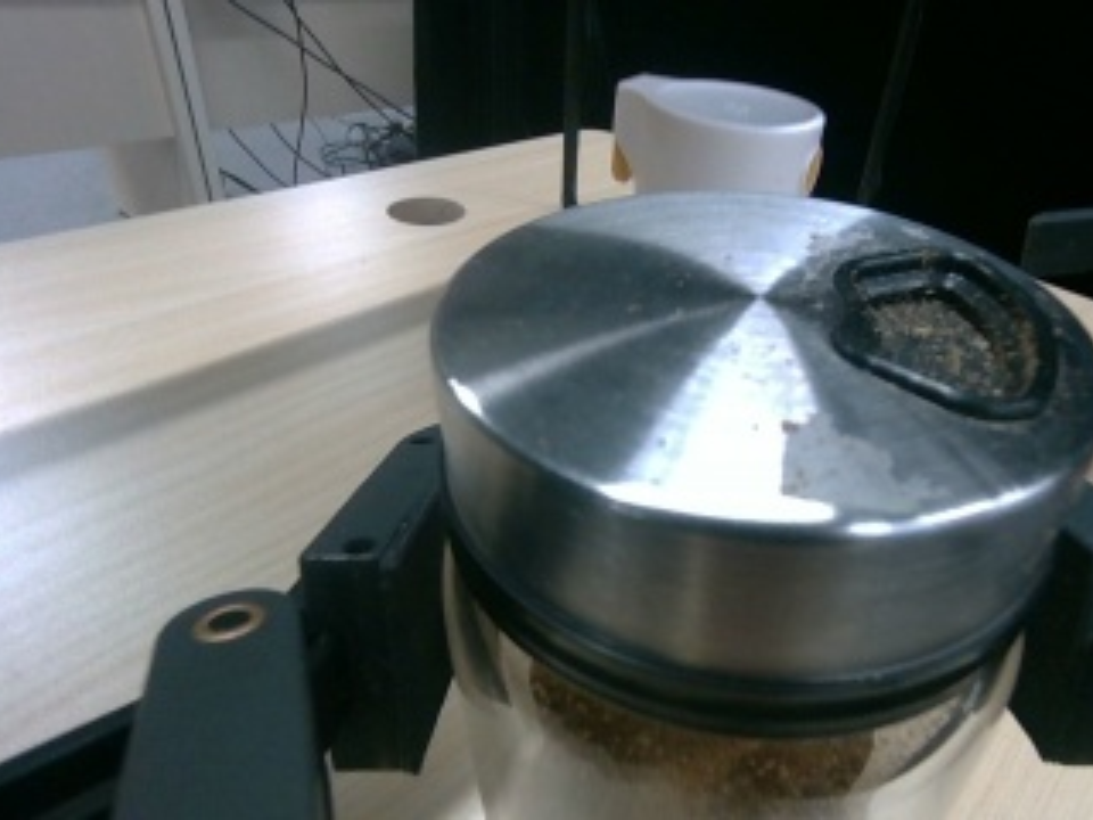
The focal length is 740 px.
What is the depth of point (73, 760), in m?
0.063
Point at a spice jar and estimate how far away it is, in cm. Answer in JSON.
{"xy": [773, 398], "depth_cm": 6.7}
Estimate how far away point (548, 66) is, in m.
1.342
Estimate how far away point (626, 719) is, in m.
0.067
